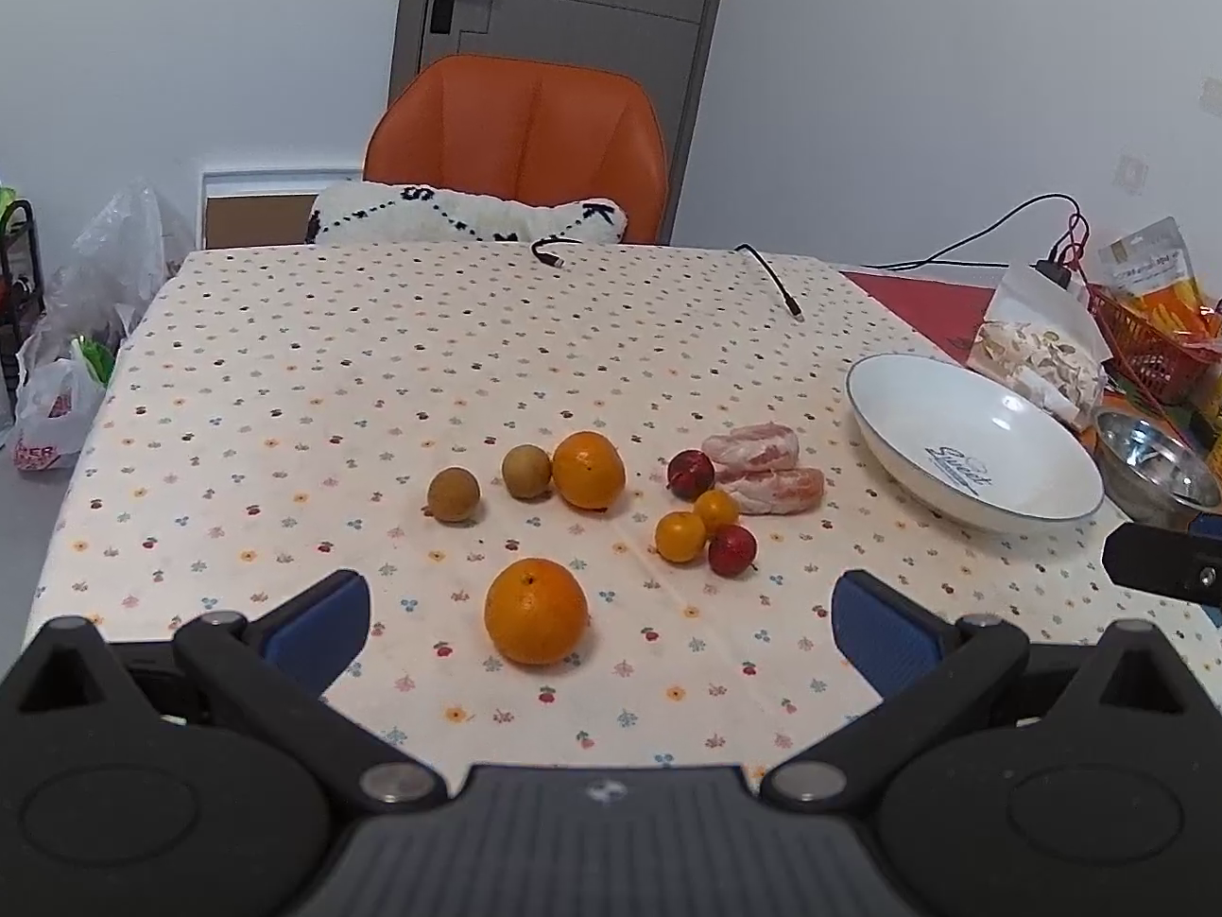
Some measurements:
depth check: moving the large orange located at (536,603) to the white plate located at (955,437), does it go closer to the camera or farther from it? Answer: farther
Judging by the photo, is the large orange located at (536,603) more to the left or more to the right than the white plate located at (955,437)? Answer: left
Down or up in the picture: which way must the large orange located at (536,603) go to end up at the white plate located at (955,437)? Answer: up
